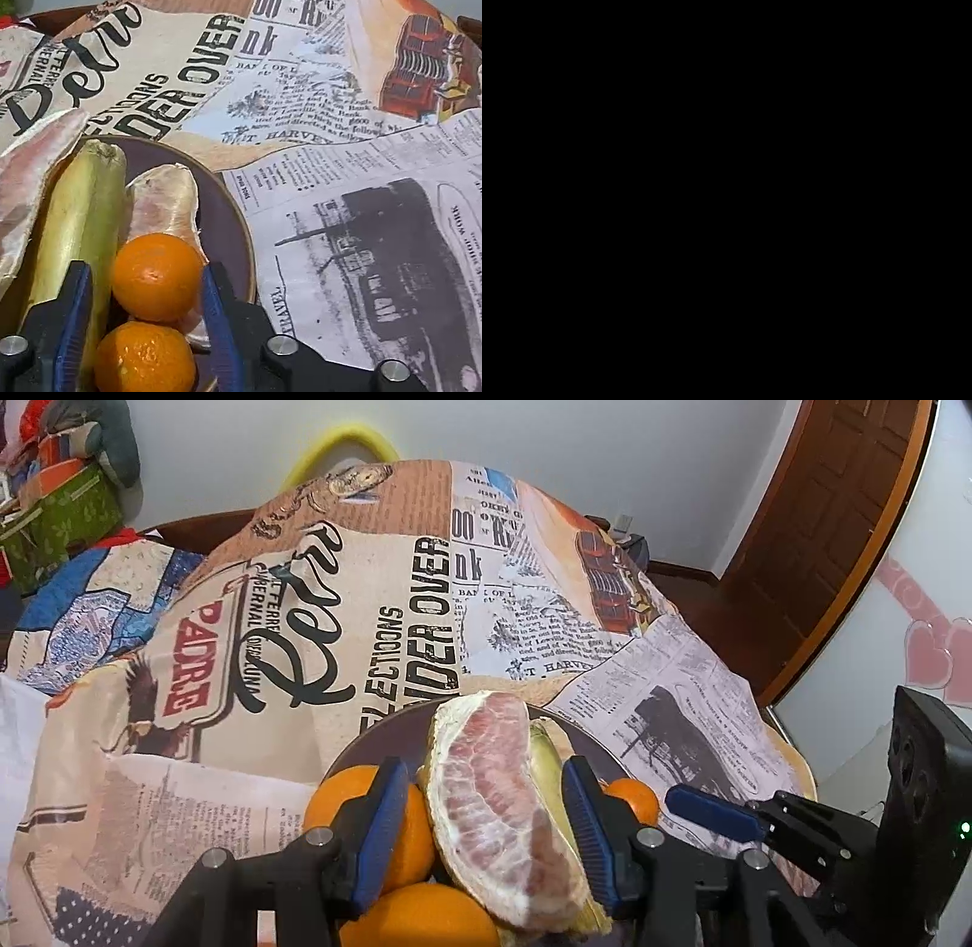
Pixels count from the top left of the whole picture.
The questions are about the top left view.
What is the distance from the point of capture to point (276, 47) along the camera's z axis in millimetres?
393

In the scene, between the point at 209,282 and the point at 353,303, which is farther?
the point at 353,303

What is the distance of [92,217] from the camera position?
146mm

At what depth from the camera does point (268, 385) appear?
2.90 inches

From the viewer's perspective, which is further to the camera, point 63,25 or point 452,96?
point 63,25

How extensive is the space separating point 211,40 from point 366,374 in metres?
0.39

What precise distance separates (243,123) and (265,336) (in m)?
0.22

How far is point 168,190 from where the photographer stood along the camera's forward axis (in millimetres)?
190

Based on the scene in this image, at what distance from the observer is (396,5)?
44.5 cm

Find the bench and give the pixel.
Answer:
[401, 204]

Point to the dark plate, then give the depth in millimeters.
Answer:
(226,217), 186 millimeters

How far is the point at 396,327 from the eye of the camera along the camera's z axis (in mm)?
162

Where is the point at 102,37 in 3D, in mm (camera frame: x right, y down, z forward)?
(-151, -183, 390)

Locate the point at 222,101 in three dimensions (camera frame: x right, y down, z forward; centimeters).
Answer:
(-1.4, -7.7, 31.3)

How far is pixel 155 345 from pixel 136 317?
0.69 inches

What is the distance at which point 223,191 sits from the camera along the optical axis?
0.645ft

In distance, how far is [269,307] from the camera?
16.8cm

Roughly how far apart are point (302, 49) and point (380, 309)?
0.989 feet

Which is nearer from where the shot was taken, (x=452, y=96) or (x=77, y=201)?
(x=77, y=201)
